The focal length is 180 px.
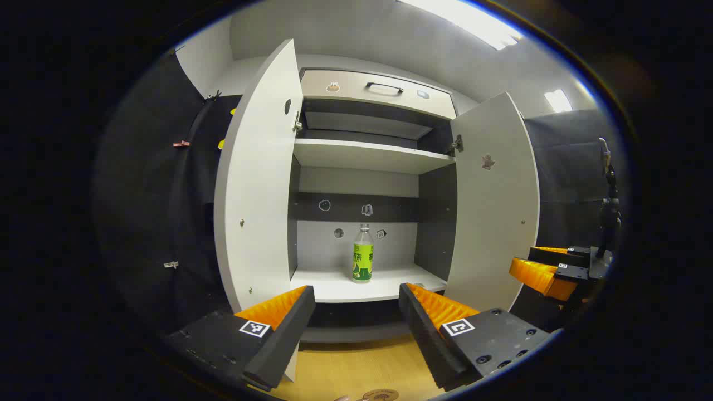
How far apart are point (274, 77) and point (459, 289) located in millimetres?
680

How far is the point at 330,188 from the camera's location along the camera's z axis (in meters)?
0.671

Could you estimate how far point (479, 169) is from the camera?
1.230 ft

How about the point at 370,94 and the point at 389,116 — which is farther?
the point at 389,116

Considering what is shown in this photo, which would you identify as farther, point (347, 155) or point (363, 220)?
point (363, 220)

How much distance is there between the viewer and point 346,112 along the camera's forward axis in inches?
20.08

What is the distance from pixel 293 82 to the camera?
27.9cm

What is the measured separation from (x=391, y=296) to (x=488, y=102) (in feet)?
2.177

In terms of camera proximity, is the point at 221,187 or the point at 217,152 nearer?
the point at 221,187

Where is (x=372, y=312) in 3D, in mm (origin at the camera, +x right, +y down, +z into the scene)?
(68, 500, 594)

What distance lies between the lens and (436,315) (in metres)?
0.085

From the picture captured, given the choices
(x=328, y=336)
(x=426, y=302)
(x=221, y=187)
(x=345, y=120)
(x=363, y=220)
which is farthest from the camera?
(x=363, y=220)

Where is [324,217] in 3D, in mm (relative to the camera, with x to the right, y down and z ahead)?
(-117, 61, 663)

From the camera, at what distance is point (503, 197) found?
29.8 centimetres

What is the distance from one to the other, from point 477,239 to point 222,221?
505 millimetres

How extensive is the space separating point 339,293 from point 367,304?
326mm

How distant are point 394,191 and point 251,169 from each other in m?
0.592

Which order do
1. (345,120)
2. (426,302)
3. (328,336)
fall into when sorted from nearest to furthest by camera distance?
(426,302) → (328,336) → (345,120)

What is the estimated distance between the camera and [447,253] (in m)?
0.500

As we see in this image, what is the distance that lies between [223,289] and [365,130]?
45.60 inches

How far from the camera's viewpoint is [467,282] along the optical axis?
368mm

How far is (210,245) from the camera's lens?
26.02 inches

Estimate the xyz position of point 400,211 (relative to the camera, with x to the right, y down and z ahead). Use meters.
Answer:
(0.184, 0.041, 0.709)
